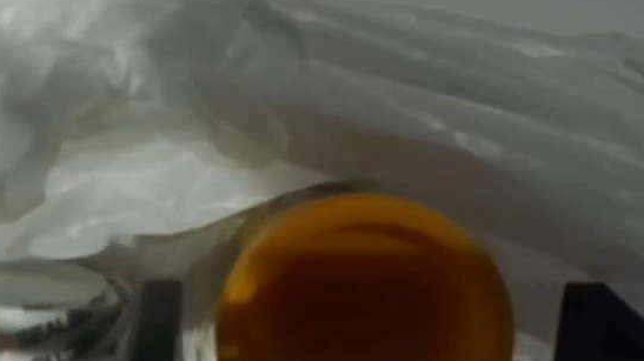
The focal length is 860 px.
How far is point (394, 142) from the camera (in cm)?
14.0
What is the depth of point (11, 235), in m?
0.171
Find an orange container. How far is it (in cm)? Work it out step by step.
Position in the image: (364, 339)
Opposite edges: (215, 359), (512, 310)
Size in pixels = sqrt((512 - 215)^2 + (359 - 310)^2) = 301 px
Physical size ≈ 5.0 cm
Depth = focal length * physical size / size in pixels = 860 * 5.0 / 301 = 14.3 cm
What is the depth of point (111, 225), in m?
0.174
